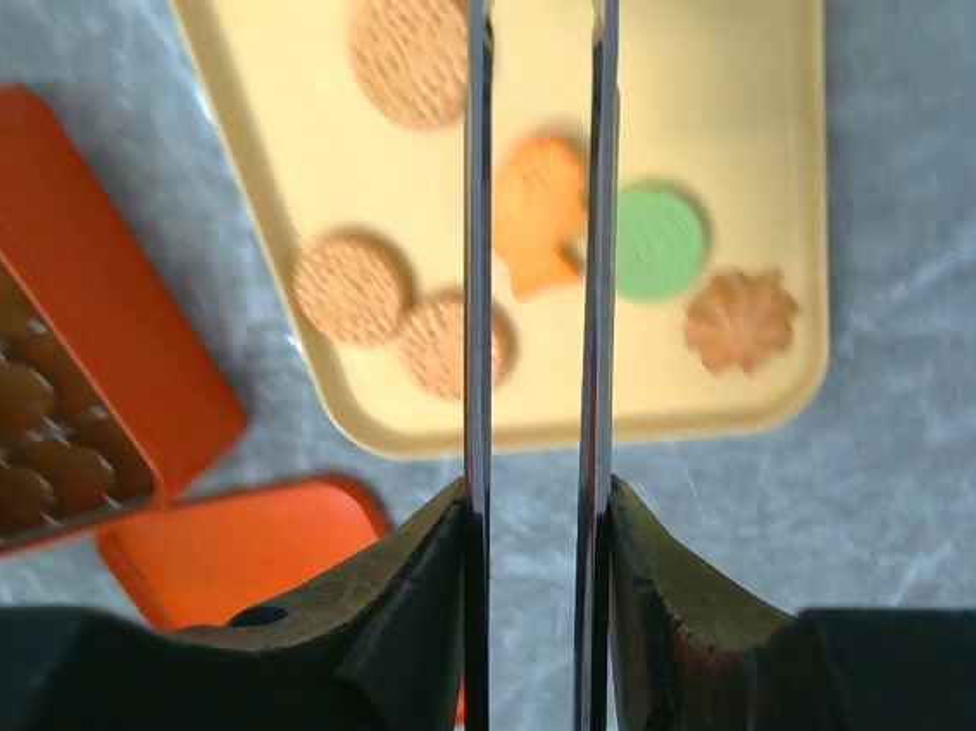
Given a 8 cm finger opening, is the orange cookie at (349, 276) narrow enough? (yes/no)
yes

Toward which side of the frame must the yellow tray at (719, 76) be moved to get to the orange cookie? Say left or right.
left

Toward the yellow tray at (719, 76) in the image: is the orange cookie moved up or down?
up

